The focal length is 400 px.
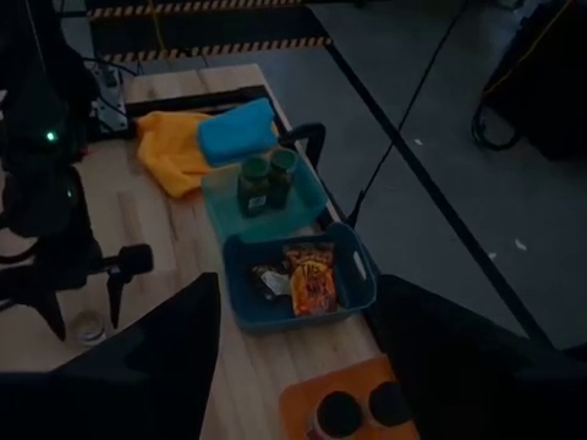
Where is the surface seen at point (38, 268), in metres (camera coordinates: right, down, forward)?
(-0.268, 0.051, 0.399)

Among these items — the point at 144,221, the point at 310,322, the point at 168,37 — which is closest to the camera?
the point at 310,322

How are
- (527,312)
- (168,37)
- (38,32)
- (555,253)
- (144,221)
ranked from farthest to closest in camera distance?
(168,37) > (555,253) > (527,312) > (144,221) > (38,32)

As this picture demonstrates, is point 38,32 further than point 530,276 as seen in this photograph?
No

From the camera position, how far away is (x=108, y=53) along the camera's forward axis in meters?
2.184

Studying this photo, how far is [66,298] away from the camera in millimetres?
550

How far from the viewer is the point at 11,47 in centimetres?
38.7

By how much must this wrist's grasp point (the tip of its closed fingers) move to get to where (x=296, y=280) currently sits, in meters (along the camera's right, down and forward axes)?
(0.000, 0.070, 0.483)

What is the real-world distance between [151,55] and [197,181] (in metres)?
1.895

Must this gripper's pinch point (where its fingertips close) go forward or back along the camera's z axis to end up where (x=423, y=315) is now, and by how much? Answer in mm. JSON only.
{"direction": "back", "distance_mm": 26}

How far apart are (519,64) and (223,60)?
1.633 m

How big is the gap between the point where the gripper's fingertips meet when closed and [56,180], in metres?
0.352

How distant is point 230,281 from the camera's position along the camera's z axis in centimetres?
59.5

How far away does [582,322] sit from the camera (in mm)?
1710

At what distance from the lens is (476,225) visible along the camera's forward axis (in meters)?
1.912

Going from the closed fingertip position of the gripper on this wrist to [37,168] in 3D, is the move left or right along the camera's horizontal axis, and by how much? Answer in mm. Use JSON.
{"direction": "left", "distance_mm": 245}

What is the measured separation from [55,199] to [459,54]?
2999mm

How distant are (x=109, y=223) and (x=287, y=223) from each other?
29.3cm

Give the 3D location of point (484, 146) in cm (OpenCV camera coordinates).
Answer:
(104.0, -40.4, 224.4)

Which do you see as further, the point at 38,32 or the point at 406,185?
the point at 406,185

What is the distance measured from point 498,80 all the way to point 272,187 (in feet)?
7.129

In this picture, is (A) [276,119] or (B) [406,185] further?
(B) [406,185]

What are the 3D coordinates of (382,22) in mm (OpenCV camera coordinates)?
(627, -1408, 2884)

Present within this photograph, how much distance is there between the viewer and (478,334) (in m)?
0.073

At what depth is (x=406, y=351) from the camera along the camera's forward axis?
0.091 m

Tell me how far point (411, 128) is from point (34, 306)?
6.992 ft

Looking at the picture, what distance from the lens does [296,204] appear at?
0.693m
